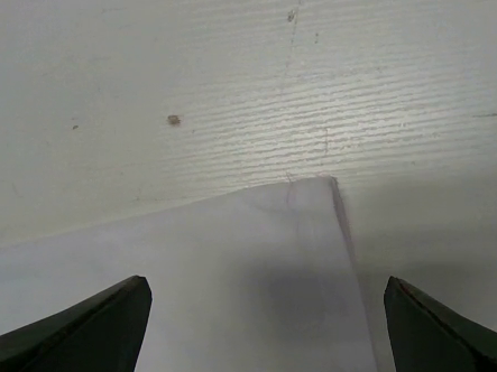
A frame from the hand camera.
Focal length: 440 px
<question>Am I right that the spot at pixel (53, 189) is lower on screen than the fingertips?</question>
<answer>no</answer>
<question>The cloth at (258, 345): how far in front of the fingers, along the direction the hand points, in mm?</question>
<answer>18</answer>
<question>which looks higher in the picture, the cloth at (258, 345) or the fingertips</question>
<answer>the fingertips</answer>
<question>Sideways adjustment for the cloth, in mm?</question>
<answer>7 to the left</answer>
